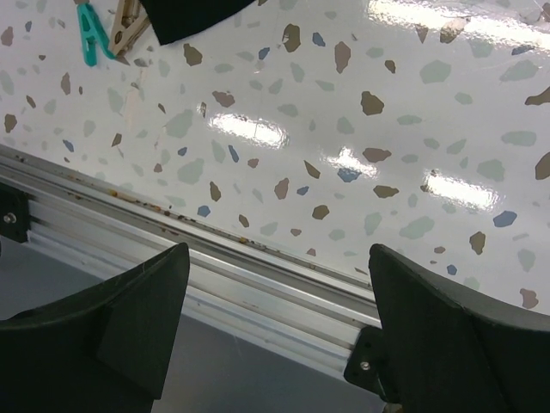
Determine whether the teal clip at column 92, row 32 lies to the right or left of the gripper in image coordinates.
left
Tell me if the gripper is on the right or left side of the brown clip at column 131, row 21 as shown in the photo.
right
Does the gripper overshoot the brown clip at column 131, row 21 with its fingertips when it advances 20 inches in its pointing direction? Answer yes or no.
Yes
